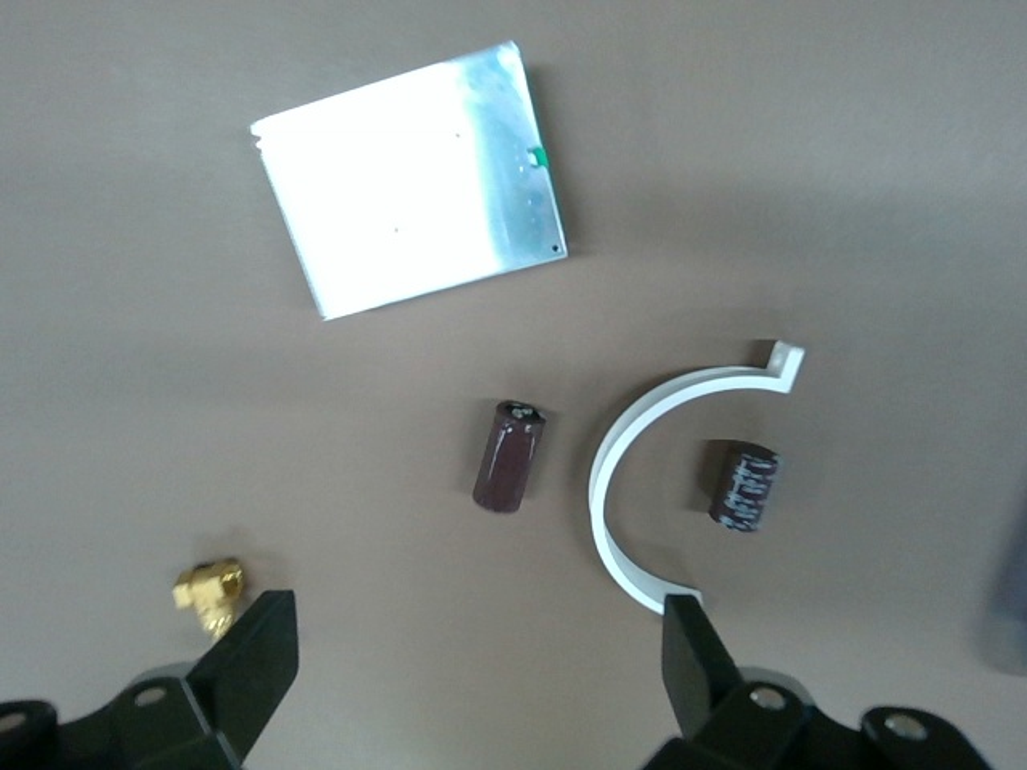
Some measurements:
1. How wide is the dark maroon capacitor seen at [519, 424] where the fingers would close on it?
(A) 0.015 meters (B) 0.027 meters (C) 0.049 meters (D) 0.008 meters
B
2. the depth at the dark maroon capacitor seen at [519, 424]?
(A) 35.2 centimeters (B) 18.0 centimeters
A
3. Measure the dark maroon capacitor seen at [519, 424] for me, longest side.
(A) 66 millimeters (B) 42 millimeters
A
